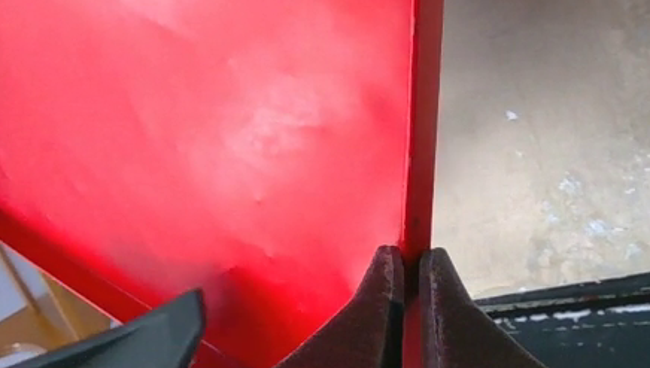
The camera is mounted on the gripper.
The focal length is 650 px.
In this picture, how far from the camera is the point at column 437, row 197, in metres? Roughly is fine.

Depth: 0.38 metres.

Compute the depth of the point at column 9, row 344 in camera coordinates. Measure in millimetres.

It's 589 millimetres away.

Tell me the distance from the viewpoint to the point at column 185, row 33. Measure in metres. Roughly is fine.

The point at column 185, row 33 sits about 0.17 metres away.

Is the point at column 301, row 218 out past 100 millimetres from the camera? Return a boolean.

True

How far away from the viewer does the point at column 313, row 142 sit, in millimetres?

I'd estimate 163 millimetres.

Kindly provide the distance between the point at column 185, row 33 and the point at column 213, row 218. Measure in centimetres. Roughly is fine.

I'd say 6 centimetres.

